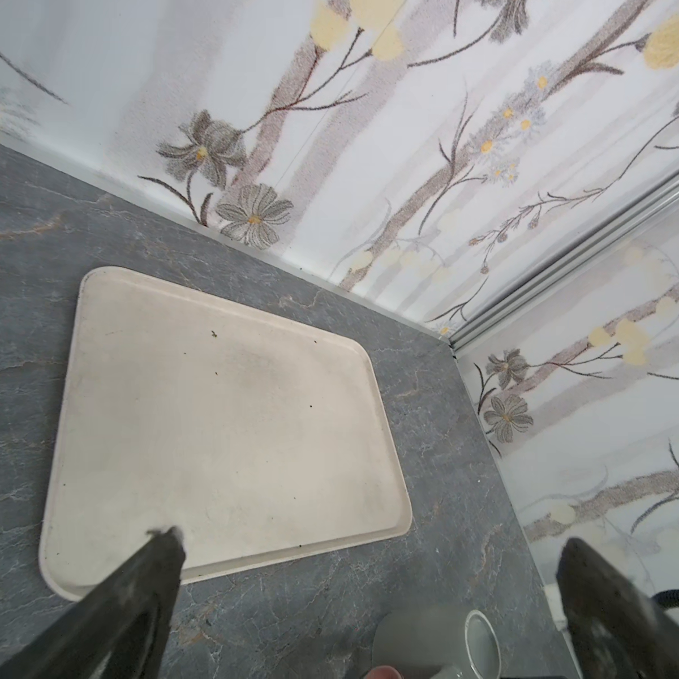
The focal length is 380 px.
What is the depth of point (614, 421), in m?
0.719
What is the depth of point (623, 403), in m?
0.715
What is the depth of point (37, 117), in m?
0.399
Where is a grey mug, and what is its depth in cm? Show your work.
Pixel: (437, 642)
Opposite edges: (373, 642), (497, 642)
Apparent size = 497 − 373 = 124 px
Actual size ≈ 11.8 cm
Depth = focal length × actual size / apparent size = 380 × 11.8 / 124 = 36.2 cm
